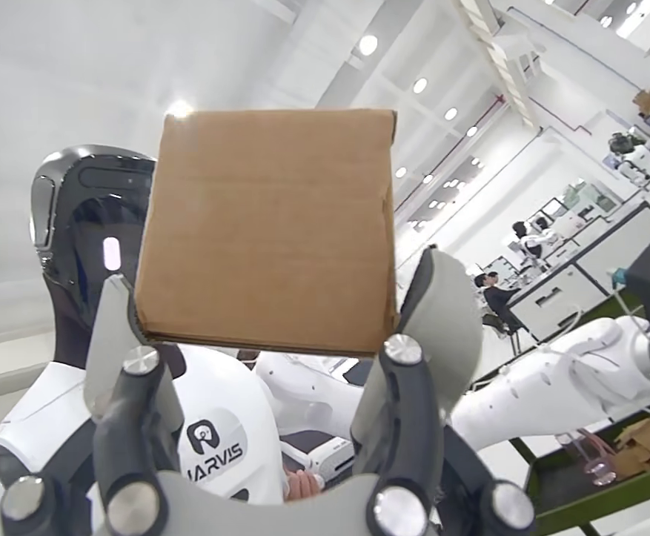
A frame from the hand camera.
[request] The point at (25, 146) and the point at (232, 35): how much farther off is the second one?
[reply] approximately 0.56 metres
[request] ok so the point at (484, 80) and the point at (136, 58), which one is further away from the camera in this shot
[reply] the point at (484, 80)
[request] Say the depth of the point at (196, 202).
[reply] approximately 0.11 metres
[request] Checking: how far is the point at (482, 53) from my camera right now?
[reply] approximately 5.66 metres
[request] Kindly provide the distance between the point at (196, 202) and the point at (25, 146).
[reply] approximately 4.25 metres
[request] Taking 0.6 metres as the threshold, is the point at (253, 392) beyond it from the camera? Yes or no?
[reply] no
